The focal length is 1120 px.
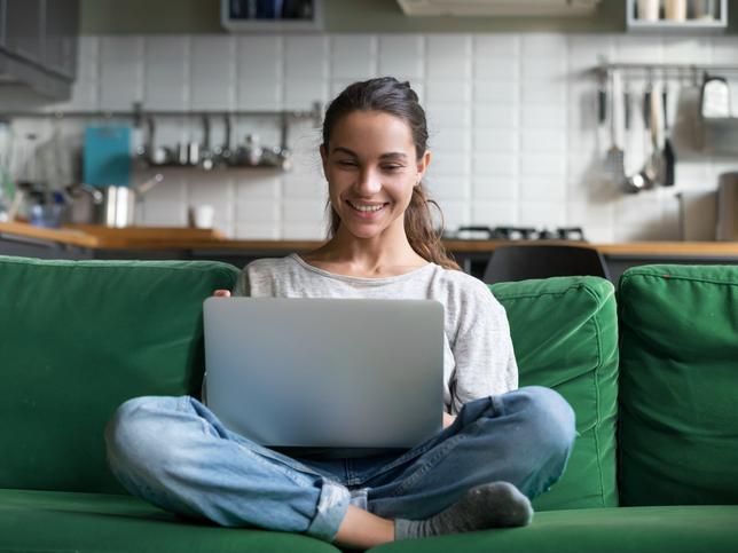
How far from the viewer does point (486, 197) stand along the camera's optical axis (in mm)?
5047

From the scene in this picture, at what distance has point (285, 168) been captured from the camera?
510 cm

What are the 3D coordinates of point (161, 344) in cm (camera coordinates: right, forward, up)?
(-36, 197, -12)

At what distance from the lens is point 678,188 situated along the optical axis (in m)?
4.97

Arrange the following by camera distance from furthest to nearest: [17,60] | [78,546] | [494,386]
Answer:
[17,60], [494,386], [78,546]

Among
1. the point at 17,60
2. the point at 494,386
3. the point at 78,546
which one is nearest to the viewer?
the point at 78,546

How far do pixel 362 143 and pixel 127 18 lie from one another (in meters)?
3.60

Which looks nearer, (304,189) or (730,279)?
(730,279)

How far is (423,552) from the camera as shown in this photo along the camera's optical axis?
1.42 m

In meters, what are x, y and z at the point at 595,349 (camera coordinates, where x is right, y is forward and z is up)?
(0.39, 1.92, -0.12)

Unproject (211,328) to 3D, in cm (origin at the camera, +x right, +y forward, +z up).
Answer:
(-23, 162, -7)

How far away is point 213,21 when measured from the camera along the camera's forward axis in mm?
5188

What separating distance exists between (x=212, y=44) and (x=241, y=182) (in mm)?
659

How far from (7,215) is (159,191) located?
85cm

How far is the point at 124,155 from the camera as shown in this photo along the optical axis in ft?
16.9

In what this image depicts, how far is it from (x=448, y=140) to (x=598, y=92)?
70 cm

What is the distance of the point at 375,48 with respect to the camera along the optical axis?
5.11 meters

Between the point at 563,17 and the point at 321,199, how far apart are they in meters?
1.36

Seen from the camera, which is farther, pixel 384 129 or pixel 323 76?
pixel 323 76

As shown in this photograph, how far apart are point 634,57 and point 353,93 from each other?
131 inches

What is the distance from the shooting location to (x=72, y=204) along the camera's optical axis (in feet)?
16.8

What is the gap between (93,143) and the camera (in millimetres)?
5160

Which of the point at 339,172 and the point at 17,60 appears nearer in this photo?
the point at 339,172
